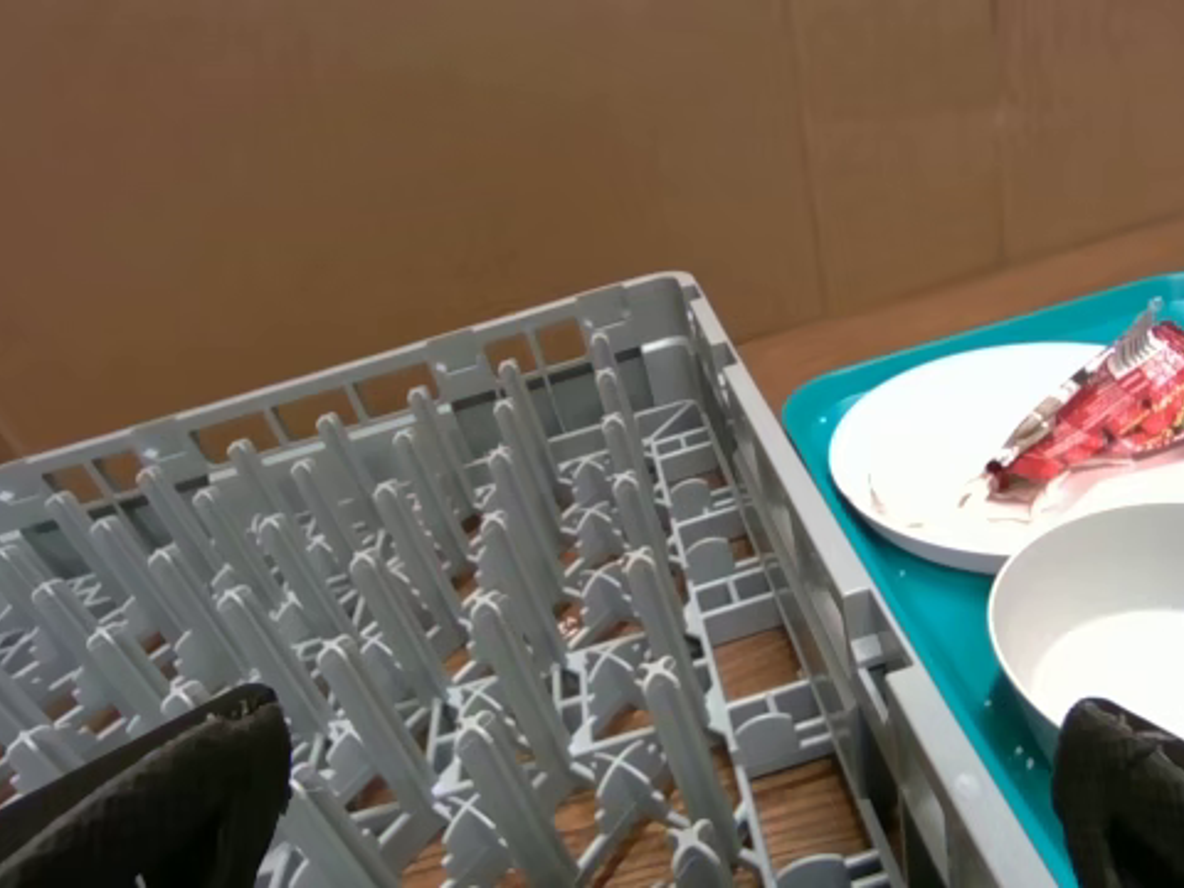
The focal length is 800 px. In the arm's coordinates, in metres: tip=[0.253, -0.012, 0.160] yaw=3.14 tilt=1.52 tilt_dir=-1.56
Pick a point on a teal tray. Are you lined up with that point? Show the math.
Teal tray: at (941, 605)
Going straight down, the gripper lands: below the picture
Error right in the picture ≈ 0.075 m
Error up in the picture ≈ 0.193 m
Picture right, in the arm's axes = (cos(yaw), sin(yaw)) = (cos(3.14), sin(3.14)) = (-1.000, 0.002)
Picture up, in the arm's axes = (-sin(yaw), cos(yaw)) = (-0.002, -1.000)
Move = error right × picture right + error up × picture up = 0.075 × (-1.000, 0.002) + 0.193 × (-0.002, -1.000) = (-0.075, -0.193) m
Goal = tip + move = (0.253, -0.012) + (-0.075, -0.193) = (0.178, -0.205) m
Length of the move = √((-0.075)² + (-0.193)²) = 0.207 m
Lined up (within 0.02 m)? 0.207 ≥ 0.02, so no
